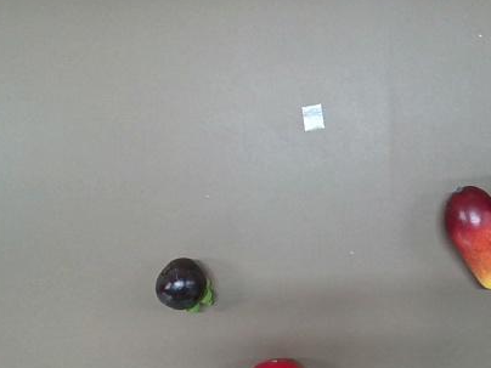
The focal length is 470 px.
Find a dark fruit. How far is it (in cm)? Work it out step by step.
Pixel: (184, 289)
Edges: (159, 300), (206, 274)
Span in the image = sqrt((206 - 159)^2 + (300 - 274)^2) = 54 px
Physical span: about 6.2 cm
Distance = focal length * physical span / span in the image = 470 * 6.2 / 54 = 54.0 cm
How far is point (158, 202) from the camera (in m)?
0.597
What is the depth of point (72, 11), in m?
0.588
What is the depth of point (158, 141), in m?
0.591
